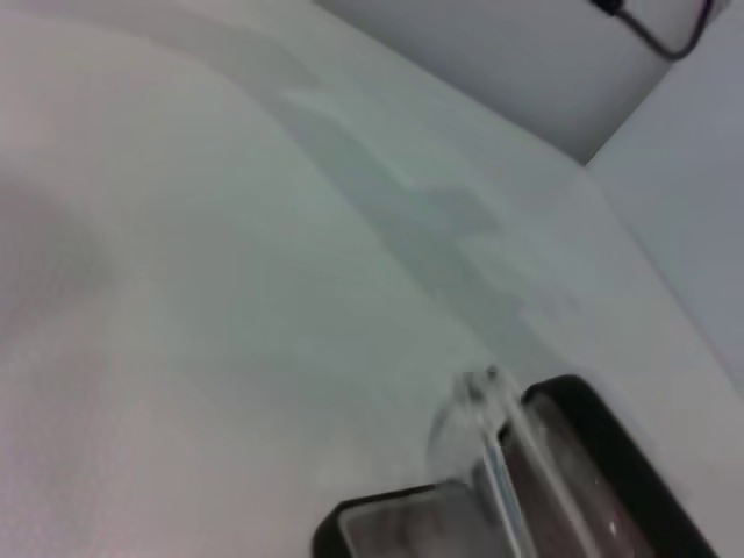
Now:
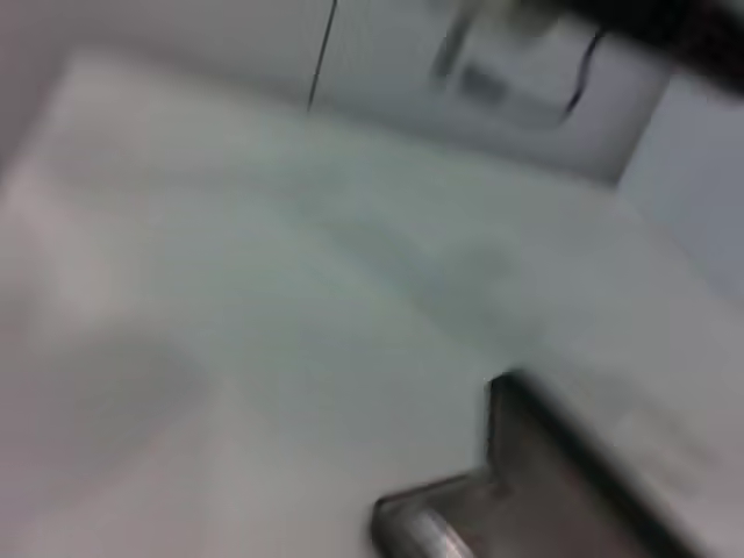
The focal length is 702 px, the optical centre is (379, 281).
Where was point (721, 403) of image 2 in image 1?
[676, 437]
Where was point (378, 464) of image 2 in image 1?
[322, 479]
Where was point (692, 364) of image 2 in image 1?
[649, 387]
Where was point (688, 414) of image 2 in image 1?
[647, 446]
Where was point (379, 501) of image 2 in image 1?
[320, 535]
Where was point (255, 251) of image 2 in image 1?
[191, 161]
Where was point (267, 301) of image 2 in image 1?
[201, 231]
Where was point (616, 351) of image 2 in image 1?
[581, 361]
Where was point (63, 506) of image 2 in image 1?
out of view
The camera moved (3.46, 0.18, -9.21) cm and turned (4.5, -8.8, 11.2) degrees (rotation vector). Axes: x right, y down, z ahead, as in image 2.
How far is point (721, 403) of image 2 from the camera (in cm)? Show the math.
Match in image 1: (676, 437)
Lens distortion: small
Without the rotation = (676, 437) rotated by (-4.5, 8.8, -11.2) degrees = (854, 433)
Disparity in x = 854 - 721 = 133 px
Pixels from centre = 854 - 379 = 475 px
Depth = (focal length × move right - pixels from centre × move ahead) / disparity = (702 × 3.46 - 475 × (-9.21)) / 133 = (2428.92 - (-4374.75)) / 133 = 6803.67 / 133 = 51.2 cm
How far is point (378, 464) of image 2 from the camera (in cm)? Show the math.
Match in image 1: (322, 479)
Lens distortion: small
Without the rotation = (322, 479) rotated by (-4.5, 8.8, -11.2) degrees = (476, 538)
Disparity in x = 476 - 378 = 98 px
Pixels from centre = 476 - 379 = 97 px
Depth = (focal length × move right - pixels from centre × move ahead) / disparity = (702 × 3.46 - 97 × (-9.21)) / 98 = (2428.92 - (-893.37)) / 98 = 3322.29 / 98 = 33.9 cm
